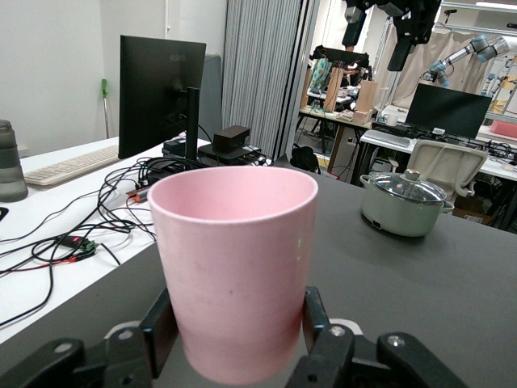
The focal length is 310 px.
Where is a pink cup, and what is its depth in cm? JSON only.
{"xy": [234, 226], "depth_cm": 9.6}
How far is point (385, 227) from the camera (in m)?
1.003
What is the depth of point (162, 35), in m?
2.134
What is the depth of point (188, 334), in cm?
12.9
